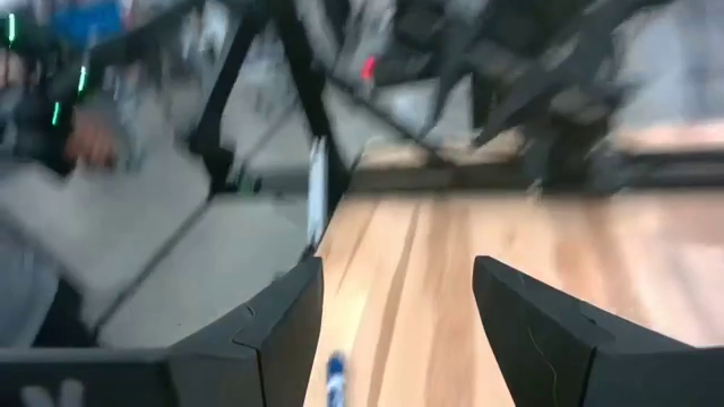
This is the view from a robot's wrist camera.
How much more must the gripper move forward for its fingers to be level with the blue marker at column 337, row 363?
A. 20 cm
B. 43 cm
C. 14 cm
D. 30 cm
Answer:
A
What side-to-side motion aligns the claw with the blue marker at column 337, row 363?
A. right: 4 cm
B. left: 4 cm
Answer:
B
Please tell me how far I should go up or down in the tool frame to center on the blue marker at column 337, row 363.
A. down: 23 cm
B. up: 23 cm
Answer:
A
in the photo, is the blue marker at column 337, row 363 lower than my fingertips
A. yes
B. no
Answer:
A
